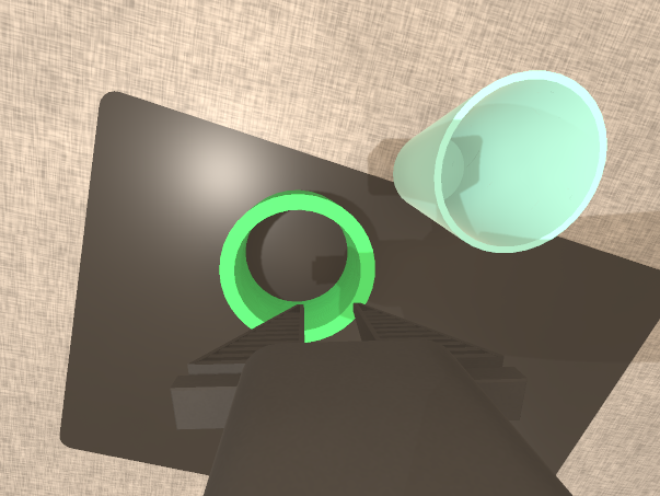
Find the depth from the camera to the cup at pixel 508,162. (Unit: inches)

That's 7.6 inches.

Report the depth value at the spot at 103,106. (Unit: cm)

Somewhere near 19.8 centimeters.

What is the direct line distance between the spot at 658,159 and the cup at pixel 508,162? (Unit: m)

The distance is about 0.146 meters.

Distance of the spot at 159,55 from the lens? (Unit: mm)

Approximately 197 millimeters.

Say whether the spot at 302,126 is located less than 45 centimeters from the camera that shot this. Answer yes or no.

Yes

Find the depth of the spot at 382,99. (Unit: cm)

Roughly 21.9 centimeters from the viewpoint.

